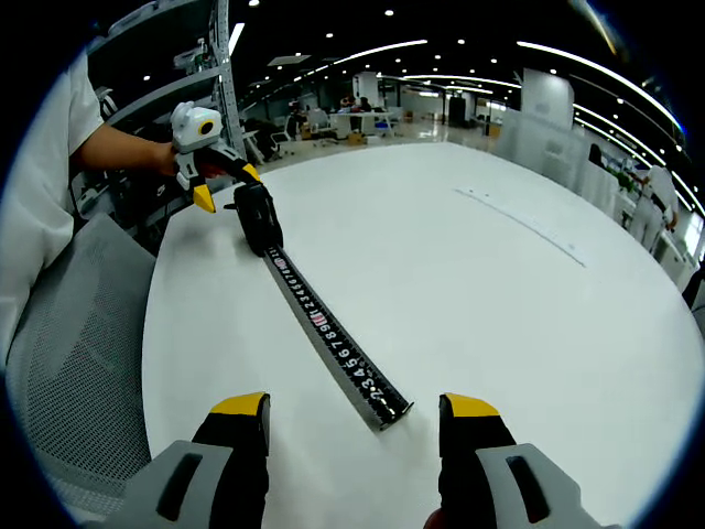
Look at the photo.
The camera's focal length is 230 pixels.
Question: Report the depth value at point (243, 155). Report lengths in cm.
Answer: Roughly 93.0 centimeters.

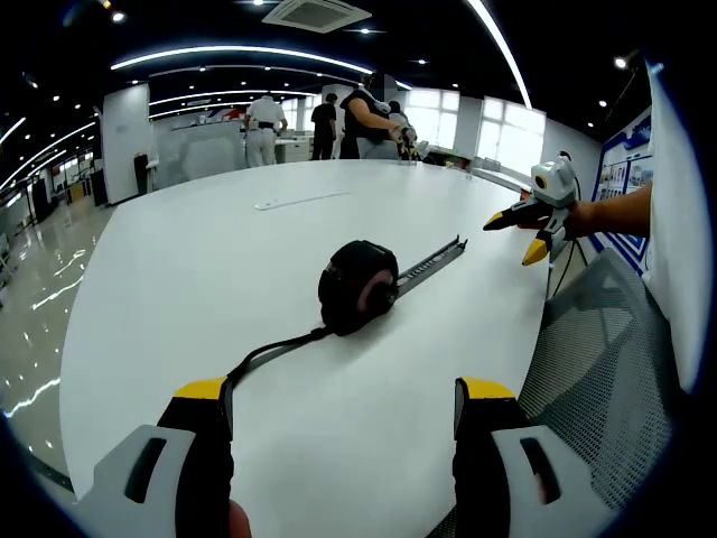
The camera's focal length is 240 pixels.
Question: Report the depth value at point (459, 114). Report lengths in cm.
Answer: Roughly 435.0 centimeters.

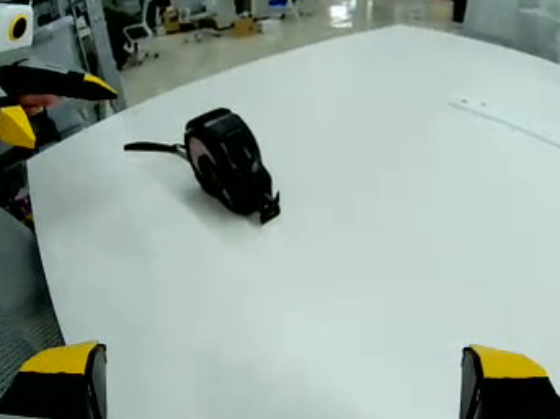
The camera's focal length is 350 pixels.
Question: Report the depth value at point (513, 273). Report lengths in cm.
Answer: Roughly 22.6 centimeters.

